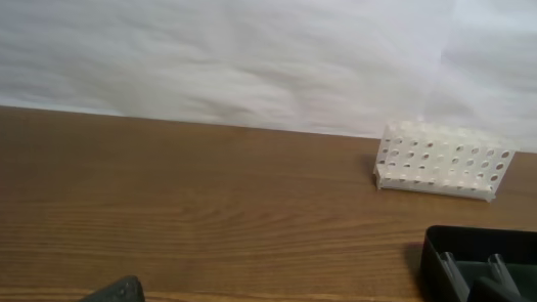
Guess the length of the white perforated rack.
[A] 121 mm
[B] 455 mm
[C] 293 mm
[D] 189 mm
[D] 189 mm
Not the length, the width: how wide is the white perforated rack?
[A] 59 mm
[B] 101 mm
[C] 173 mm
[B] 101 mm
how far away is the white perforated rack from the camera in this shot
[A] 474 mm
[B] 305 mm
[A] 474 mm
